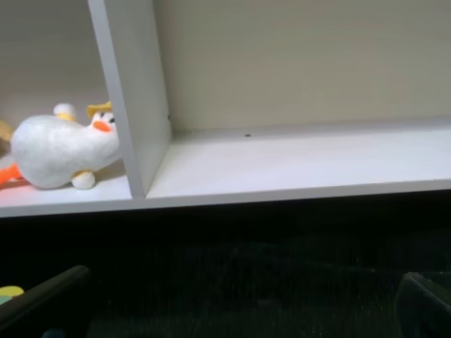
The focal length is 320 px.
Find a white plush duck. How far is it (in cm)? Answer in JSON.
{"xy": [63, 150], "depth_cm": 31.6}
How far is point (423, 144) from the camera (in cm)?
40.6
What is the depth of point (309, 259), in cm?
35.5
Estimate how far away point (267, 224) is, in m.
0.42
